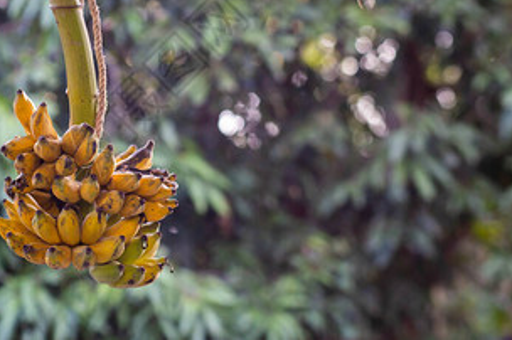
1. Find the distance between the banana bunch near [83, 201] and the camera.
212.2 cm
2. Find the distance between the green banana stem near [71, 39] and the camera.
206.8 cm
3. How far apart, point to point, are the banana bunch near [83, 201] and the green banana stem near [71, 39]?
28.1 cm
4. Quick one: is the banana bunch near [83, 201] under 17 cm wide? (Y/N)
N
